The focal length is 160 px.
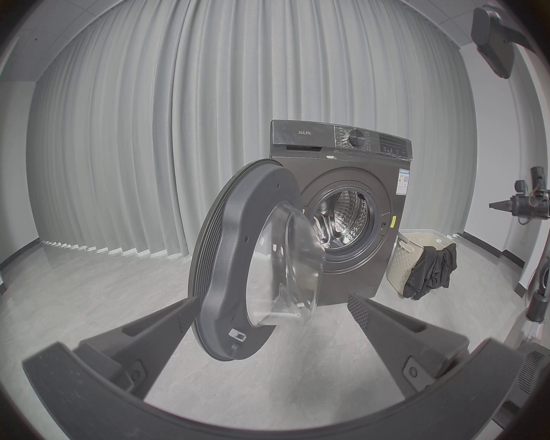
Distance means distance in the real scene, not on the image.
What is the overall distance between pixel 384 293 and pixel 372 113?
1.24 meters

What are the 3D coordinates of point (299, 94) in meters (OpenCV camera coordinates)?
(0.171, -0.839, 0.878)

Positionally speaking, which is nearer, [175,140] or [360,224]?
[360,224]

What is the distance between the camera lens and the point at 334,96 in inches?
34.96

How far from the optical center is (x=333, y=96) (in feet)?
2.92

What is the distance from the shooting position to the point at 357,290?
0.73 m

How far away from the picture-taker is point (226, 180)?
1.03 meters

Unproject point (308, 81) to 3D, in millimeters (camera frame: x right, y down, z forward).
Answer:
(235, -944, 843)

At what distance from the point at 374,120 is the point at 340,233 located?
887 millimetres

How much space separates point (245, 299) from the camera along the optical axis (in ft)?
0.76

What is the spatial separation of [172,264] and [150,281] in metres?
0.23

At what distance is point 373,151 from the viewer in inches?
19.43

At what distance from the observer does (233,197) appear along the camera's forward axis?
20.4 cm

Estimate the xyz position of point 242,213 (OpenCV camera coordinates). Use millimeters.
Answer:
(-41, -8, 197)

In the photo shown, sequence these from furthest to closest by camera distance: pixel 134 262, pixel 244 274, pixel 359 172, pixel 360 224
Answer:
pixel 134 262 → pixel 360 224 → pixel 359 172 → pixel 244 274

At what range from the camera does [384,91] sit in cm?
87.4

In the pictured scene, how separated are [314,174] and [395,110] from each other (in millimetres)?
1137

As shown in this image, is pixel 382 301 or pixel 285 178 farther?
pixel 382 301

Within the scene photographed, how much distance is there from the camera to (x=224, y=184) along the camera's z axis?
1.05 m

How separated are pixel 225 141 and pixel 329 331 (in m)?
1.22

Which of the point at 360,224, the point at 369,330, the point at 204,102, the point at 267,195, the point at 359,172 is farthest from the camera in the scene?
the point at 204,102

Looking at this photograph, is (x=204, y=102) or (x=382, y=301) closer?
(x=382, y=301)

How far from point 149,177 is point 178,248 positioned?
0.60 m
